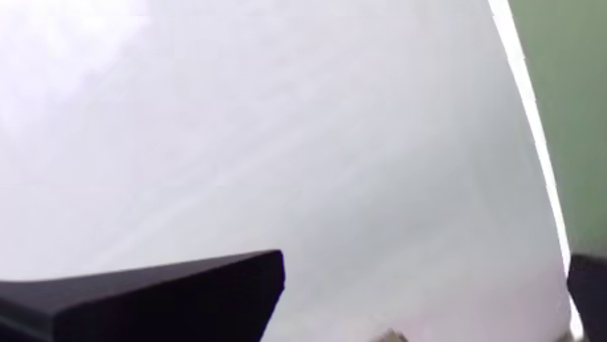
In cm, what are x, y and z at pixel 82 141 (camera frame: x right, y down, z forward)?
(-19.5, -2.3, 36.4)

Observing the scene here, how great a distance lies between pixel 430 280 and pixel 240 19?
0.35m

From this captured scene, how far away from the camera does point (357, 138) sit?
43.0 centimetres

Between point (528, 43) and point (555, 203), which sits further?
point (555, 203)

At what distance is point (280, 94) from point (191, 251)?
0.17 metres

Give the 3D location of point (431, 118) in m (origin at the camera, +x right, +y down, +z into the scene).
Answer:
(0.128, -0.053, 0.445)

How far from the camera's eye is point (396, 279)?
19.47 inches

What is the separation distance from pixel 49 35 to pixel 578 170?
631 mm

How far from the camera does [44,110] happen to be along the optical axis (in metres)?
0.35

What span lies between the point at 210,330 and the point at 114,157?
1.091 ft

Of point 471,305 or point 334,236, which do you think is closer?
point 334,236

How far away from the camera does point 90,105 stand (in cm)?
35.8

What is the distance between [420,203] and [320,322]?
0.562 ft

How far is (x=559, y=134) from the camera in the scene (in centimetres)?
50.6

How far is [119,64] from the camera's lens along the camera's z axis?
354 millimetres

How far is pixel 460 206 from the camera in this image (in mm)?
486

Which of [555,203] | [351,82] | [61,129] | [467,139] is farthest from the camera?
[555,203]

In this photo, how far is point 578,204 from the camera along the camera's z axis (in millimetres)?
555

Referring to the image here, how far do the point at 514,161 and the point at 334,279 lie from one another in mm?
248

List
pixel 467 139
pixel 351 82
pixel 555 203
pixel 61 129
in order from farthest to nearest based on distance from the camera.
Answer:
pixel 555 203
pixel 467 139
pixel 351 82
pixel 61 129

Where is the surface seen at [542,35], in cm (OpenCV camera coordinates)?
(26.9, -15.9, 45.5)

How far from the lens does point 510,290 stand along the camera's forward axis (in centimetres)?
55.7

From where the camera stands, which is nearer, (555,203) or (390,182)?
(390,182)
